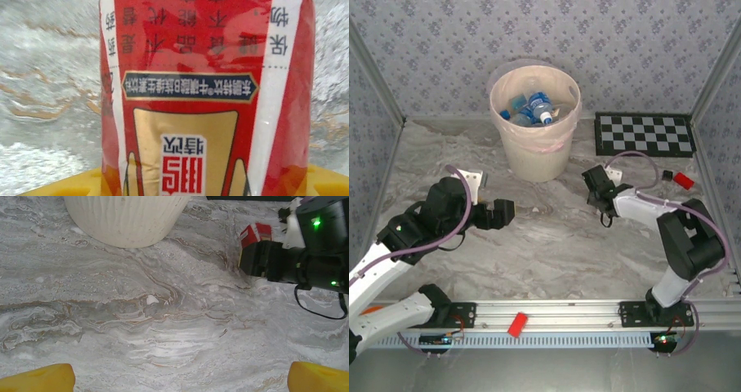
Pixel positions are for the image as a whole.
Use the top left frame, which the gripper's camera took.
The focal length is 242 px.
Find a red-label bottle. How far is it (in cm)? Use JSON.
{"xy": [203, 75], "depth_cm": 5.8}
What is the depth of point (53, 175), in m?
0.129
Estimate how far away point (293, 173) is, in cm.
6.2
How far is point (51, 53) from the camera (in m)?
0.141
